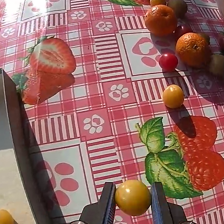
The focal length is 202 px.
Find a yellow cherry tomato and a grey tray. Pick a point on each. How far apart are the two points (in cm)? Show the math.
Yellow cherry tomato: pixel (133, 198), depth: about 10.8 cm
Grey tray: pixel (13, 108), depth: about 16.1 cm
Offset in the image plane: about 12.5 cm
Depth offset = 16.1 - 10.8 = 5.3 cm
Straight-line distance = sqrt(offset in the image plane^2 + depth offset^2) = sqrt(12.5^2 + 5.3^2) = 13.6 cm
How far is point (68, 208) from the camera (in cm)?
16.3
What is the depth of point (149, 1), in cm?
23.8
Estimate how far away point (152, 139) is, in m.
0.19
